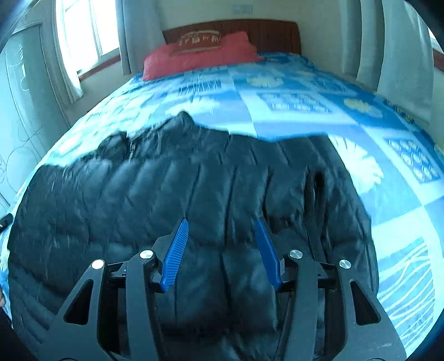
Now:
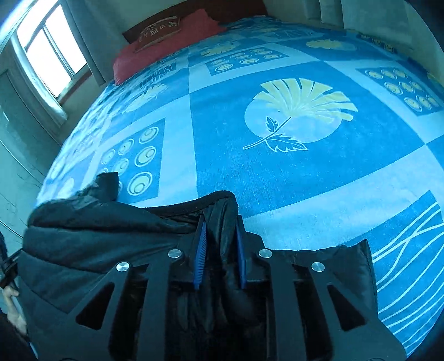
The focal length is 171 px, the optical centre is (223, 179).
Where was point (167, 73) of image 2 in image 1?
[212, 88]
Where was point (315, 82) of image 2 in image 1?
[356, 145]
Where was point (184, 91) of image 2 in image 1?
[246, 118]
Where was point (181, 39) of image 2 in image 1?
[219, 56]
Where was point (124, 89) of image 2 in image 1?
[156, 88]
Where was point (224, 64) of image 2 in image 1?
[279, 102]
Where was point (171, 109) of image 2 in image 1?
[236, 131]
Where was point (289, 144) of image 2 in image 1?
hidden
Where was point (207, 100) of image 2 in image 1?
[275, 136]
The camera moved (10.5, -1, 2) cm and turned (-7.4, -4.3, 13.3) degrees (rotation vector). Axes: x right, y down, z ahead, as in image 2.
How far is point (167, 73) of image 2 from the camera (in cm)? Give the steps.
In image 1: (212, 88)
Lens distortion: too large to triangulate
Depth ≈ 43.7 cm
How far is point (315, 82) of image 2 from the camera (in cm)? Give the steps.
In image 1: (356, 145)
Lens distortion: too large to triangulate
Depth ≈ 18.2 cm
